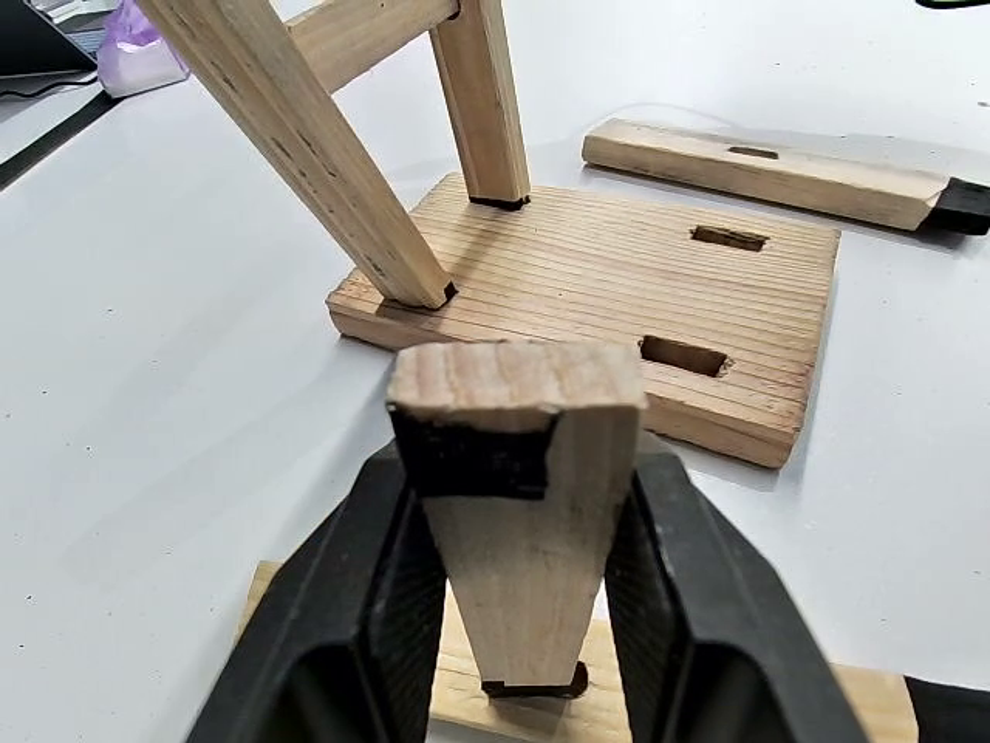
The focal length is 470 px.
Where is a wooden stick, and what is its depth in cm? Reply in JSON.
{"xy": [235, 45], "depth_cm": 13.4}
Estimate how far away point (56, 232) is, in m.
0.365
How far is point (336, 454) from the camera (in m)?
0.214
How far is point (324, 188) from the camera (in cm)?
17.3
